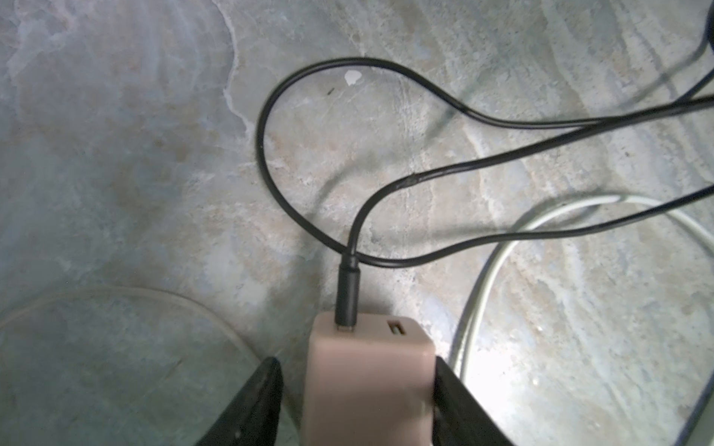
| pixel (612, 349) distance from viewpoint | 11 centimeters. |
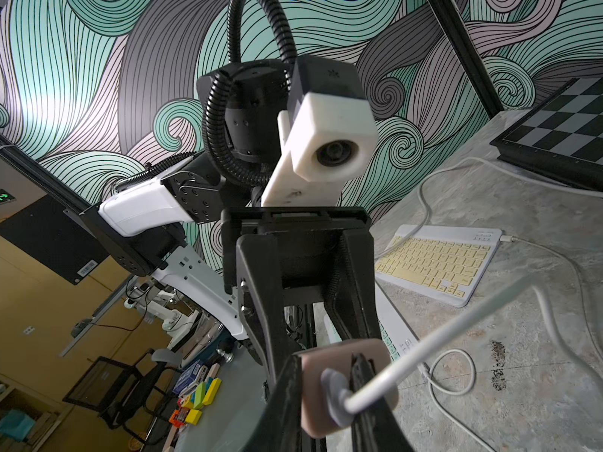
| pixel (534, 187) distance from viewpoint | 41 centimeters. |
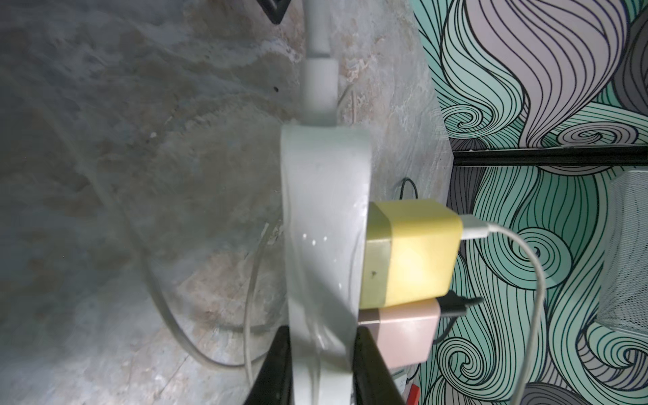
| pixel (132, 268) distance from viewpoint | 10 centimeters. |
